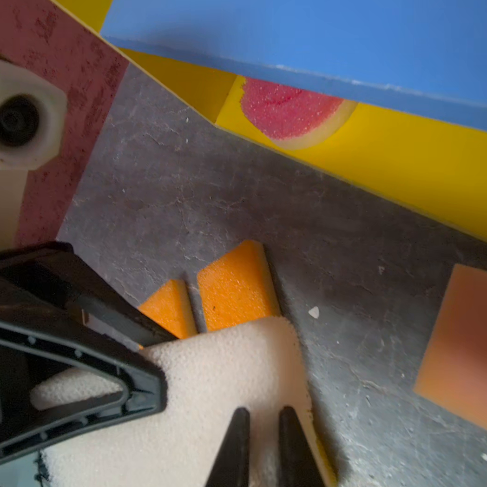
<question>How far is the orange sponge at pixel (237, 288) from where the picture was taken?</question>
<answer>Estimated at 272 millimetres.</answer>
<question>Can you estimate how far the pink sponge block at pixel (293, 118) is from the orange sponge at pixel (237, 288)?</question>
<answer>It's about 137 millimetres.</answer>
